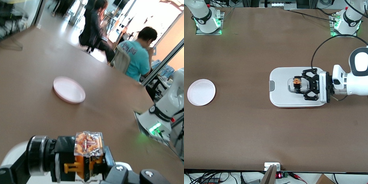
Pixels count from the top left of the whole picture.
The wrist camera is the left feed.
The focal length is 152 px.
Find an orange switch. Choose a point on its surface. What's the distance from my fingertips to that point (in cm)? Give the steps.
Where the fingertips would meet: pixel (68, 152), depth: about 16.4 cm
Orange switch: pixel (87, 156), depth: about 11.7 cm
Ahead = object depth - fingertip depth = 11.7 - 16.4 = -4.7 cm
Right of the fingertips: about 1.8 cm
Down from the fingertips: about -1.5 cm
Total distance = sqrt(ahead^2 + right^2 + down^2) = sqrt((-4.7)^2 + 1.8^2 + (-1.5)^2) = 5.3 cm
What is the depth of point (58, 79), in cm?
83.4
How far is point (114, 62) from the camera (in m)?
2.21
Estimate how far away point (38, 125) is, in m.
0.57
